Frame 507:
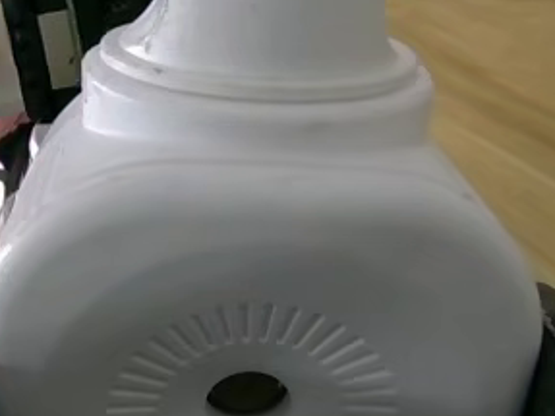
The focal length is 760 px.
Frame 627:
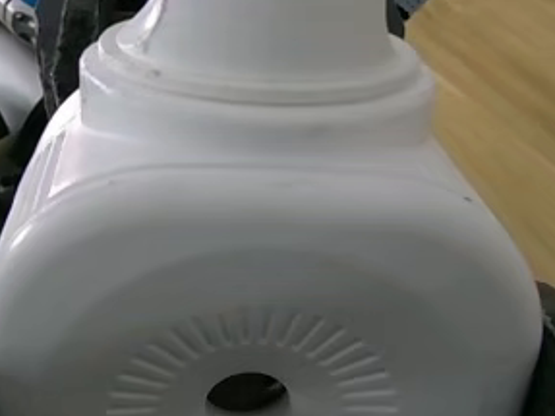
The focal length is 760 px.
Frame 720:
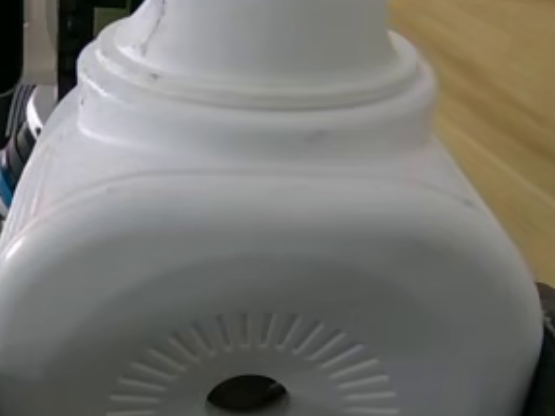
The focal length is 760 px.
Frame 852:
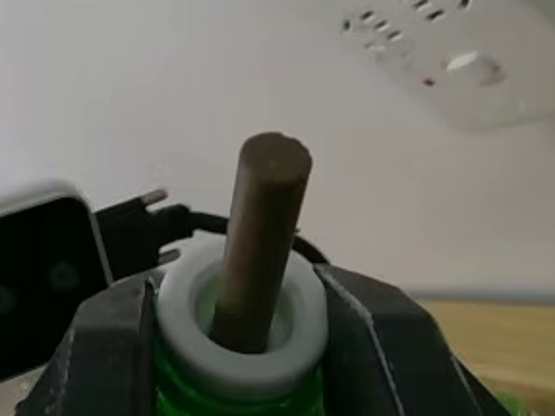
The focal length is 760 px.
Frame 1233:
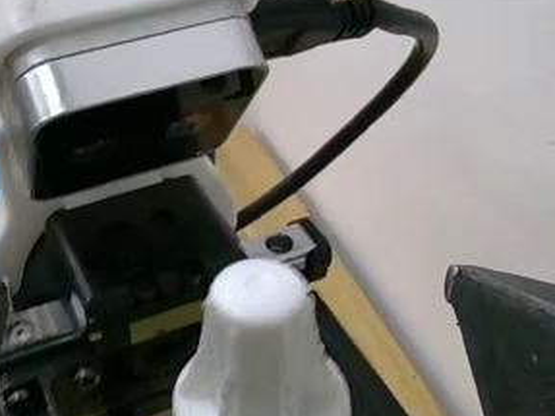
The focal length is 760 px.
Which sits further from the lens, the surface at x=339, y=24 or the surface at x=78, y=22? the surface at x=339, y=24
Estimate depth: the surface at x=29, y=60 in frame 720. 8.0 in
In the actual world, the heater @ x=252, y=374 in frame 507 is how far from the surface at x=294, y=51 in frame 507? 1.3 in
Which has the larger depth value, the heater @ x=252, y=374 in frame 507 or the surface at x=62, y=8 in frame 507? the surface at x=62, y=8 in frame 507
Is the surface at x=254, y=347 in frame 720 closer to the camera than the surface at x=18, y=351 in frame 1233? yes
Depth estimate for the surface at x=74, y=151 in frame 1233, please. 5.2 in
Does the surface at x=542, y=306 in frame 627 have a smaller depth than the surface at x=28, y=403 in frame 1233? yes
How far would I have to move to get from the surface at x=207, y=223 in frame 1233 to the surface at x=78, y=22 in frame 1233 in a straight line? 2.3 in
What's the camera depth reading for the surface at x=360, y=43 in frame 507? 2.9 in
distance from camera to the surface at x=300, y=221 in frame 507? 2.7 in
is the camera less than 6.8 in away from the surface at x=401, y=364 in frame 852 yes
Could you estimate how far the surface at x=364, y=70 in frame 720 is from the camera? 2.8 in
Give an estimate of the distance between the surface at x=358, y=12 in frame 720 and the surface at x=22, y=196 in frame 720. 1.5 in
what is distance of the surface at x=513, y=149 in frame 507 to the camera 19.1 in
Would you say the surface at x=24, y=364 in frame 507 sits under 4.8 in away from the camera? yes
